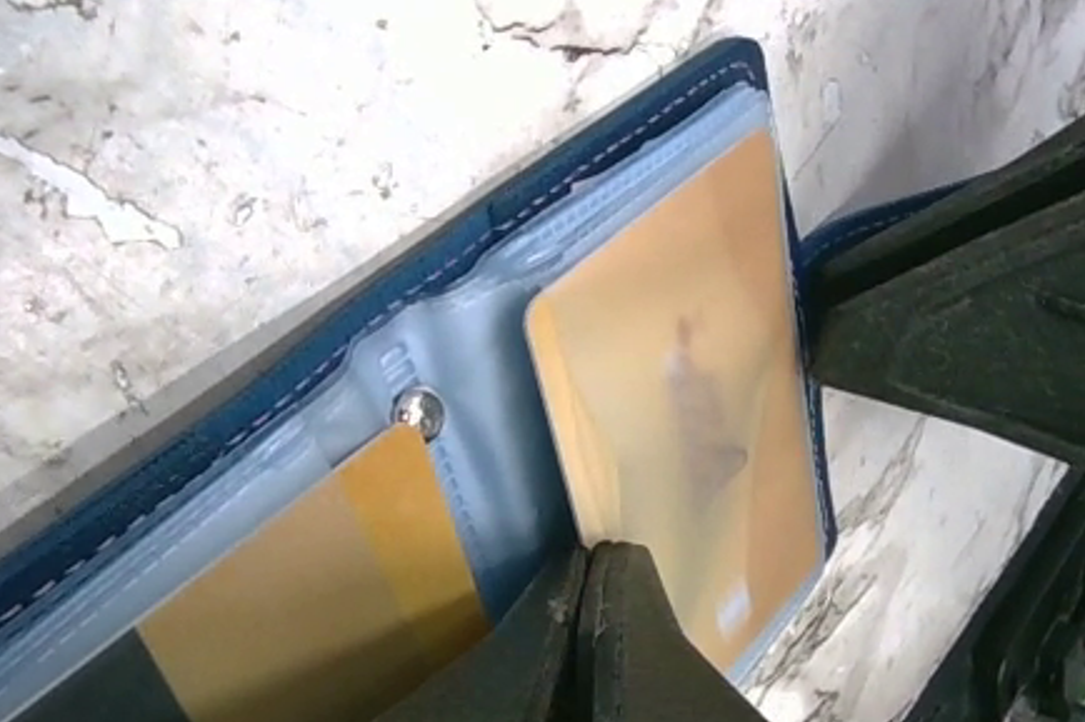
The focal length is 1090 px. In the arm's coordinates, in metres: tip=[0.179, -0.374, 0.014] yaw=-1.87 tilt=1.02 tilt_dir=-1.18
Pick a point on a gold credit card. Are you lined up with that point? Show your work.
Gold credit card: at (661, 331)
Where the gripper would land if lowered vertically: (556, 553)
Offset right in the image ≈ 0.015 m
Offset up in the image ≈ 0.031 m
Image right, in the arm's axes = (cos(yaw), sin(yaw)) = (cos(-1.87), sin(-1.87)) = (-0.295, -0.956)
Image up, in the arm's axes = (-sin(yaw), cos(yaw)) = (0.956, -0.295)
Move = offset right · image right + offset up · image up = 0.015 · (-0.295, -0.956) + 0.031 · (0.956, -0.295) = (0.025, -0.023) m
Goal = tip + move = (0.179, -0.374) + (0.025, -0.023) = (0.204, -0.397) m
Length of the move = √(0.025² + (-0.023)²) = 0.034 m
Lined up (within 0.02 m)? 0.034 ≥ 0.02, so no
